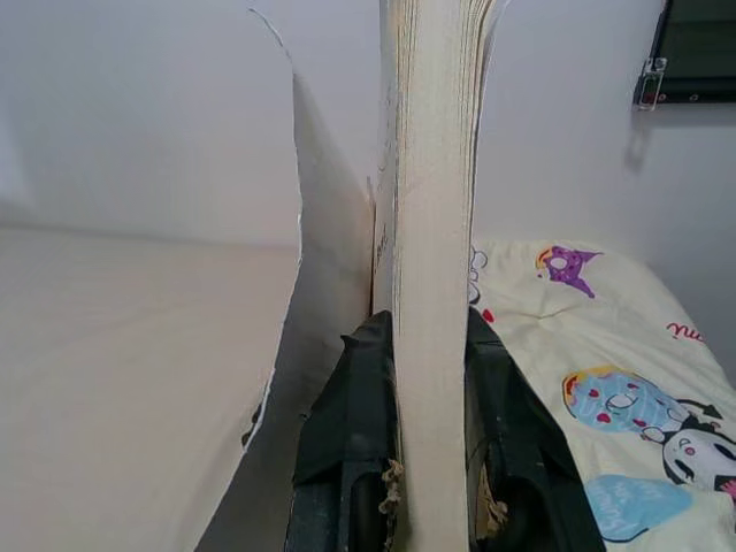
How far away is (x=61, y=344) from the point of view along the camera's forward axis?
0.767 metres

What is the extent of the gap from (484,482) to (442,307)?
26 mm

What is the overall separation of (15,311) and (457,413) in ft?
3.325

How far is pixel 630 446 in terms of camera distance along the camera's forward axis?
1.664 feet

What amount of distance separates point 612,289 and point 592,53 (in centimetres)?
40.3

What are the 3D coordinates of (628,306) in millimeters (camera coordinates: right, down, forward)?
(419, 56, 744)

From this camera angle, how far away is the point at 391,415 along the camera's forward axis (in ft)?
0.218

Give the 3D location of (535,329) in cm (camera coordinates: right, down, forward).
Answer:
(25.1, 8.7, 69.5)

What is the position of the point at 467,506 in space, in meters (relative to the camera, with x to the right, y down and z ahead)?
(0.015, 0.034, 0.068)

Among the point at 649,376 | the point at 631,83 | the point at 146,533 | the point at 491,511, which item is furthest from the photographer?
the point at 631,83

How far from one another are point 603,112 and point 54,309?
1.042 metres

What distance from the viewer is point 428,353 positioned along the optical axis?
0.074 m

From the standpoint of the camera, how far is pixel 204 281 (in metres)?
0.898

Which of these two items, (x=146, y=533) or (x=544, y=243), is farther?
(x=544, y=243)

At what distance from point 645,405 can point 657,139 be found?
0.498 meters

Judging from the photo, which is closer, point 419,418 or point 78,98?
point 419,418

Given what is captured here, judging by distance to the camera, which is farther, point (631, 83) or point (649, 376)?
point (631, 83)

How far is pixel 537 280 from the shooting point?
0.802 metres

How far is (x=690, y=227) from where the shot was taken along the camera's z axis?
2.793 ft

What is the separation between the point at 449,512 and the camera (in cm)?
6.8

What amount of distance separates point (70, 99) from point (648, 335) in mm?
1172

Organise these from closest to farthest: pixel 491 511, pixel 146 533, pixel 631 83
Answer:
1. pixel 491 511
2. pixel 146 533
3. pixel 631 83

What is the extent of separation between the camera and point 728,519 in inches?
14.12
